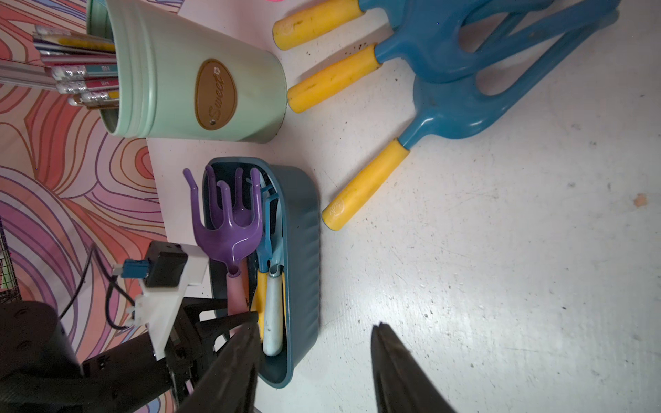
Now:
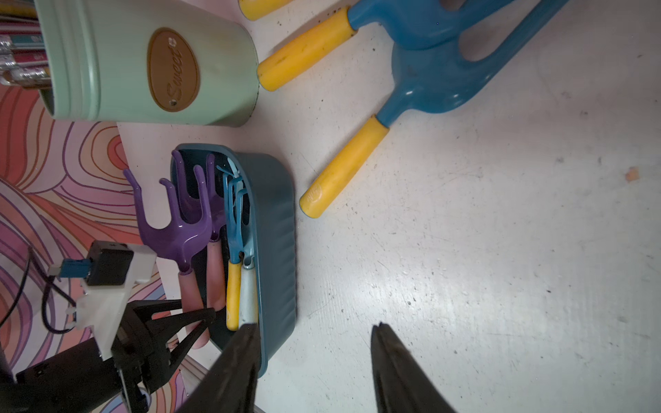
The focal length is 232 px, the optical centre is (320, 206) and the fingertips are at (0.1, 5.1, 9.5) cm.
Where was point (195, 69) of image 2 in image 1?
[234, 93]
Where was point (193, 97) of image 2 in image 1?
[230, 118]
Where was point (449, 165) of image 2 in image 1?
[466, 186]
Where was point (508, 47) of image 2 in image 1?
[522, 84]
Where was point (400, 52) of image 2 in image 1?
[421, 84]
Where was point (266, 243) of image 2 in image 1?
[295, 250]
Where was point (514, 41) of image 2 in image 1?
[527, 80]
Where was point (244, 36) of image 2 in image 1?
[276, 64]
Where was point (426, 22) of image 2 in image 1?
[446, 60]
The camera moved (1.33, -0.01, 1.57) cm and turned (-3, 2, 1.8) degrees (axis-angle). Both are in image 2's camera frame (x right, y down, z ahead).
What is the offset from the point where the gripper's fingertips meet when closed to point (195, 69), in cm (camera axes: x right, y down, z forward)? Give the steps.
Same point in image 1: (234, 93)
Lens distortion: small
Corrected for the turn = (234, 93) rotated by (3, -2, -1.8) degrees = (218, 79)
Parallax in x = 218 - 195 = 23 px
Pixels from centre = 218 - 320 = -102 px
Depth = (focal length * move right - pixels from centre * move ahead) / parallax = (232 * 1.33 - (-102) * 1.57) / 23 = (308.56 - (-160.14)) / 23 = 468.7 / 23 = 20.4 cm
Right of the camera ~ -11.0 cm
Down from the camera ~ -11.3 cm
From the fingertips = (right, down, depth) - fingertips = (-11.0, -11.3, 20.4) - (0.1, 5.1, 9.5) = (-11.1, -16.4, 10.9) cm
Would closing now pinch that exact spot? no
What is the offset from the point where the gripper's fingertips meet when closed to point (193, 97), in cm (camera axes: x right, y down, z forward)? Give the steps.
Same point in image 1: (230, 118)
Lens distortion: small
Corrected for the turn = (230, 118) rotated by (3, -2, -1.8) degrees = (215, 106)
Parallax in x = 215 - 193 = 22 px
Pixels from centre = 215 - 320 = -105 px
Depth = (focal length * move right - pixels from centre * move ahead) / parallax = (232 * 1.33 - (-105) * 1.57) / 22 = (308.56 - (-164.85)) / 22 = 473.41 / 22 = 21.5 cm
Right of the camera ~ -11.7 cm
Down from the camera ~ -9.4 cm
From the fingertips = (right, down, depth) - fingertips = (-11.7, -9.4, 21.5) - (0.1, 5.1, 9.5) = (-11.8, -14.5, 12.0) cm
Would closing now pinch that exact spot? no
